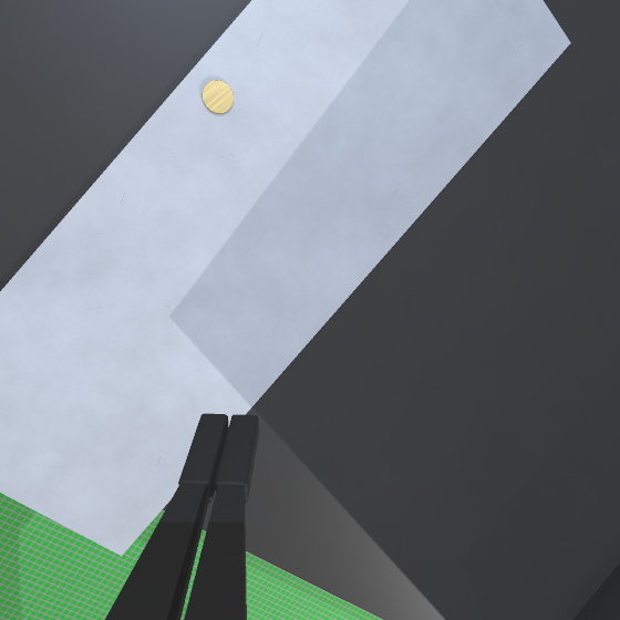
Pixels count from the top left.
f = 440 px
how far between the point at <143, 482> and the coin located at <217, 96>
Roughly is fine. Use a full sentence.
The estimated distance from the coin located at <217, 96> to the point at <143, 482> is 313 millimeters.
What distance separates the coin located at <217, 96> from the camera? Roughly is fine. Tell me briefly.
The coin located at <217, 96> sits 318 millimeters from the camera.
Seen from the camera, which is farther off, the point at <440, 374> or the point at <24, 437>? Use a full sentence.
Of the point at <440, 374> and the point at <24, 437>, the more remote from the camera is the point at <440, 374>.
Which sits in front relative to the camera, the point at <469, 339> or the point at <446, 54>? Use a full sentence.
When the point at <469, 339> and the point at <446, 54> are compared by distance to the camera, the closer is the point at <446, 54>.
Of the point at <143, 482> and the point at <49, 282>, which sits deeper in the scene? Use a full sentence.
Looking at the point at <143, 482> and the point at <49, 282>, the one further back is the point at <143, 482>.
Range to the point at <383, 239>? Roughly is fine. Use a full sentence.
Seen from the camera, the point at <383, 239> lies at a depth of 373 millimeters.
